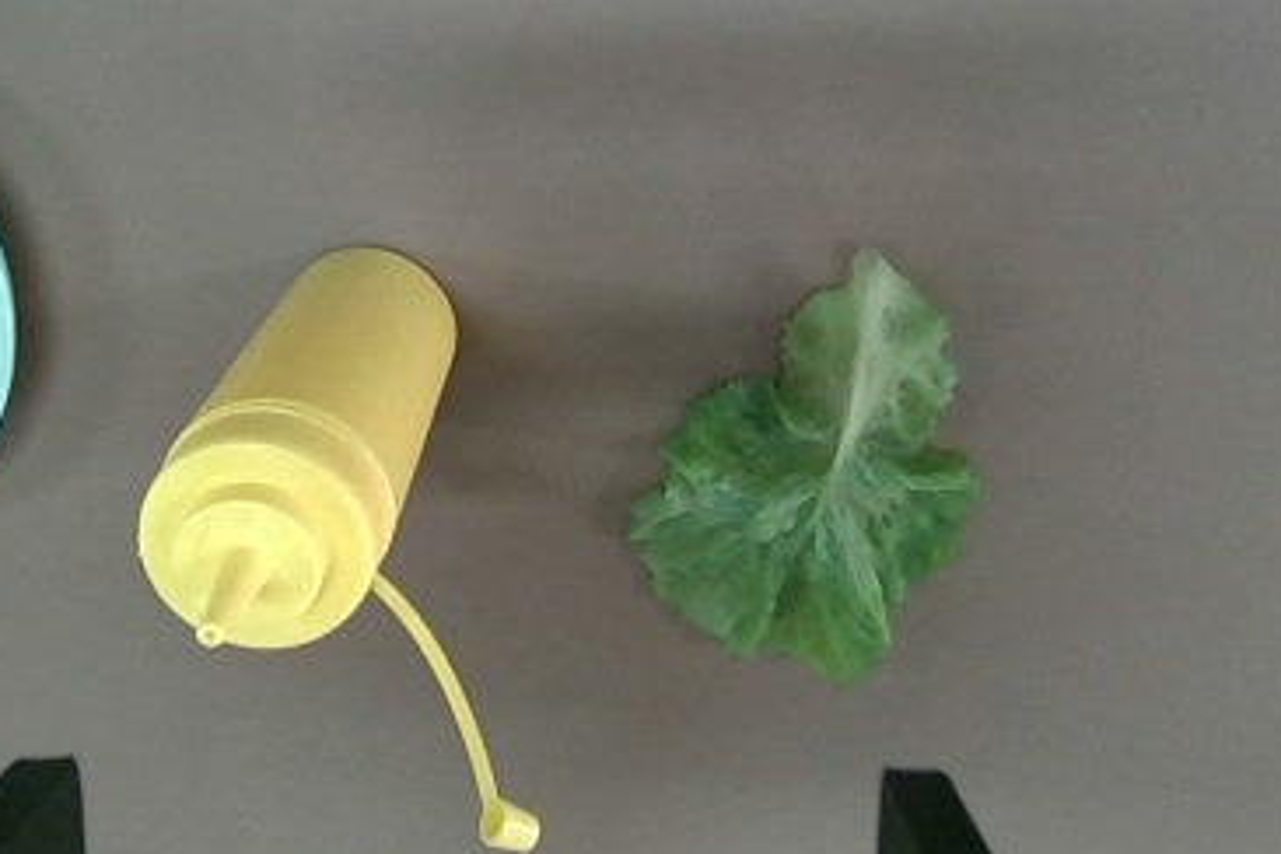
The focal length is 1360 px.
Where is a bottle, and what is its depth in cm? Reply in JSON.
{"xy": [274, 498], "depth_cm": 33.9}
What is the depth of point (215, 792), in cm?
58.1
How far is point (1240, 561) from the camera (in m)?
0.512
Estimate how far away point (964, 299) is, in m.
0.485
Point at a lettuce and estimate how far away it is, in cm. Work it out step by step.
Pixel: (810, 498)
Opposite edges: (711, 390), (951, 547)
Apparent size = √((951 - 711)² + (547 - 390)²) = 287 px
True size ≈ 11.2 cm
Distance = focal length × true size / apparent size = 1360 × 11.2 / 287 = 53.1 cm
